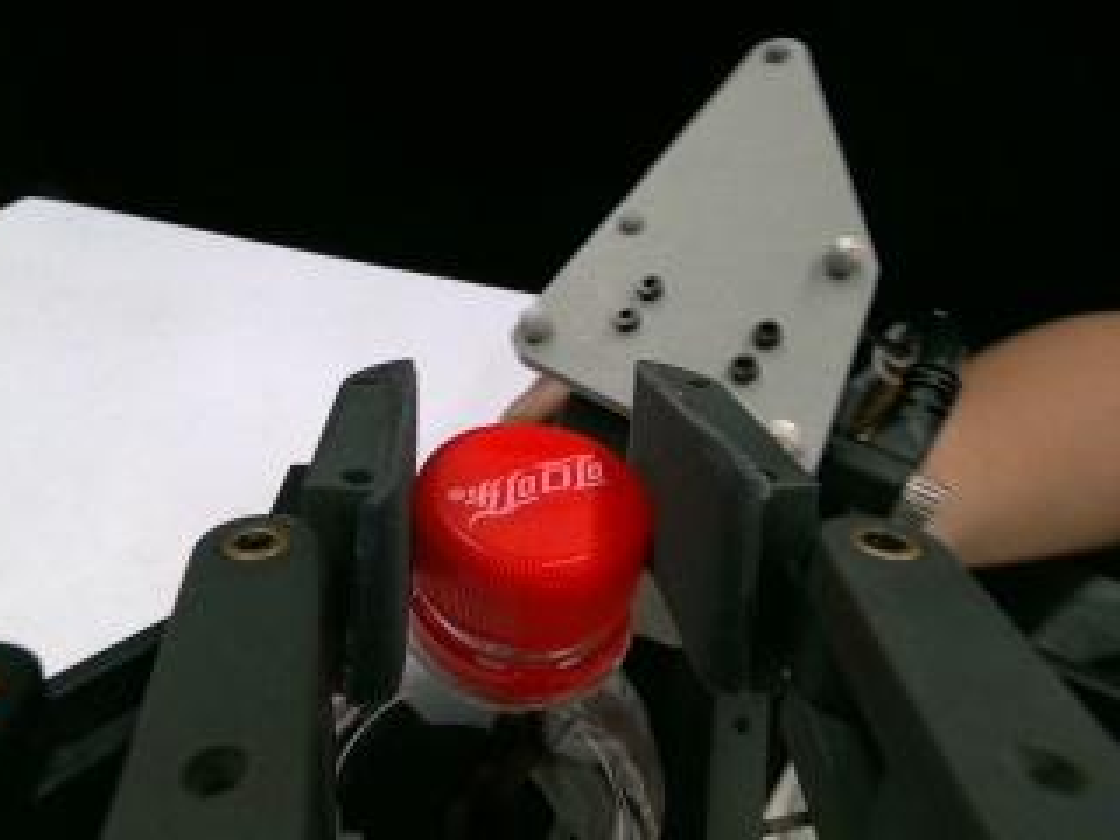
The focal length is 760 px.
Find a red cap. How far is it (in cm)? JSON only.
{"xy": [530, 502], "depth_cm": 10.0}
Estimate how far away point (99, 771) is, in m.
0.064
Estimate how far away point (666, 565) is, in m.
0.101
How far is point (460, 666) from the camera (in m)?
0.098
